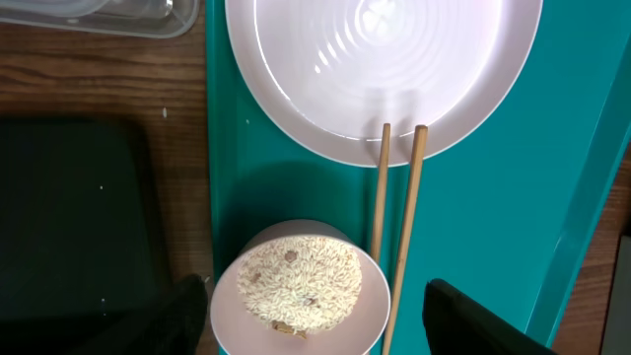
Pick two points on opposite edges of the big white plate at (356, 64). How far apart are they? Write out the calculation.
Real span ≈ 16.7 cm
Edge pixels: (246, 83), (513, 83)
Apparent span = 513 − 246 = 267 px
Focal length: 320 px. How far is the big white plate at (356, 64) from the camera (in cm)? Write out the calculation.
Distance = focal length × real span / apparent span = 320 × 16.7 / 267 = 20.0 cm
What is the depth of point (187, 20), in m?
0.19
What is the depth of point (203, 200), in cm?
23.0
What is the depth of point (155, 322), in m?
0.07
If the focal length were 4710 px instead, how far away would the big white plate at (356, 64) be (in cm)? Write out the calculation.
Distance = focal length × real span / apparent span = 4710 × 16.7 / 267 = 294.6 cm
